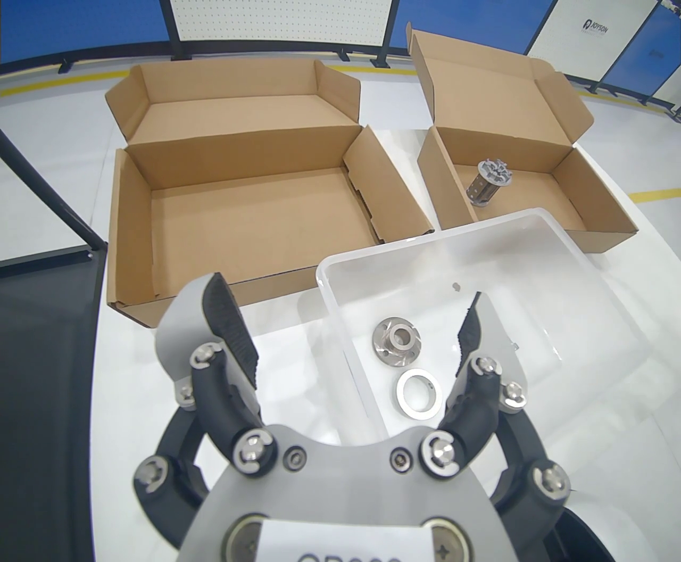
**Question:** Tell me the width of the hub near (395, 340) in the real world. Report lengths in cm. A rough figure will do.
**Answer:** 6cm.

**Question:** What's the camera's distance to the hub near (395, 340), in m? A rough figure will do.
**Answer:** 0.29m.

